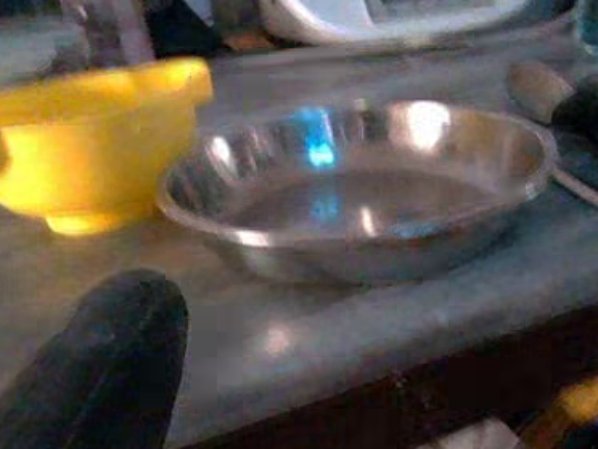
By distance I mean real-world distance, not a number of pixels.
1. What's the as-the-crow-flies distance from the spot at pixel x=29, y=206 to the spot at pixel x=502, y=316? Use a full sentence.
The distance from the spot at pixel x=29, y=206 to the spot at pixel x=502, y=316 is 201 millimeters.
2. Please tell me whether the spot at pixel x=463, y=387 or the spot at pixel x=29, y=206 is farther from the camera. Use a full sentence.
Of the spot at pixel x=463, y=387 and the spot at pixel x=29, y=206, the more distant from the viewpoint is the spot at pixel x=29, y=206.
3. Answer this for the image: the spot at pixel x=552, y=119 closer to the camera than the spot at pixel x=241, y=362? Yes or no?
No
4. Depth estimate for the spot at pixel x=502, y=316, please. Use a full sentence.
The spot at pixel x=502, y=316 lies at roughly 220 millimeters from the camera.
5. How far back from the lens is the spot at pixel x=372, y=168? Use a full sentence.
The distance from the camera to the spot at pixel x=372, y=168 is 319 millimeters.
